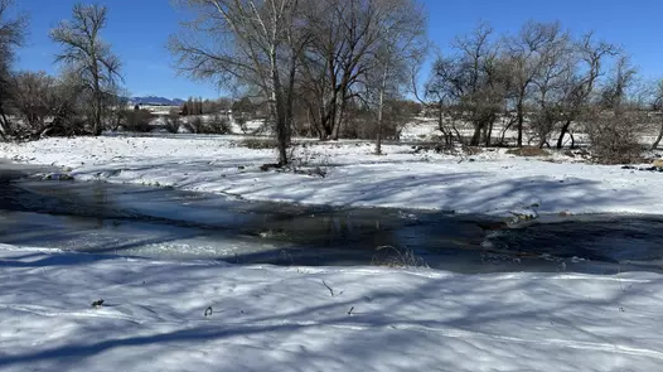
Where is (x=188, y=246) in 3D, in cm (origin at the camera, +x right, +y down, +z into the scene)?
(-268, 113, 928)

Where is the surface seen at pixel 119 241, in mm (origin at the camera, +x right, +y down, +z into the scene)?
(-4083, 1067, 9554)

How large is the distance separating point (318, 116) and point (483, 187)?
95.9ft

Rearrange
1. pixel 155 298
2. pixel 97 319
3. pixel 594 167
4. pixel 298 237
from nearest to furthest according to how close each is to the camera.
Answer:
1. pixel 97 319
2. pixel 155 298
3. pixel 298 237
4. pixel 594 167

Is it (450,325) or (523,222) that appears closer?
(450,325)

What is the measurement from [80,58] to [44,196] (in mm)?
26778

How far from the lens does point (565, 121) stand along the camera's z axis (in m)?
32.2

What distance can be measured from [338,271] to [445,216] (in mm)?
6404

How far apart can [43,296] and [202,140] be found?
105 feet

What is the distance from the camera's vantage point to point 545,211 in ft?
43.0

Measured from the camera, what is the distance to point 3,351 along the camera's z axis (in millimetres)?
3747

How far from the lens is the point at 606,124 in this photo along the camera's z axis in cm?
2430

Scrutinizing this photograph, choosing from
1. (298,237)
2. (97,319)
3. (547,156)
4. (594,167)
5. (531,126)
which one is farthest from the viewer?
(531,126)

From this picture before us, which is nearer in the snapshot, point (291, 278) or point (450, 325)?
point (450, 325)

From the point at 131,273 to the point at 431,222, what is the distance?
730cm

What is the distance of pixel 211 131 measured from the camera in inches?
2050

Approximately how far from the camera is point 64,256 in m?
7.33

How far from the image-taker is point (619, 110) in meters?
25.0

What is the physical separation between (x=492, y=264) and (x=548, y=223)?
436 cm

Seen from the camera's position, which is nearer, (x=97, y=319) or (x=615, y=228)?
(x=97, y=319)

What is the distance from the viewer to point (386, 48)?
2647cm

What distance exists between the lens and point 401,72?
102 feet

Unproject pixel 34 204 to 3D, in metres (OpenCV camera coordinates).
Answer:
(-8.13, 0.52, 13.68)
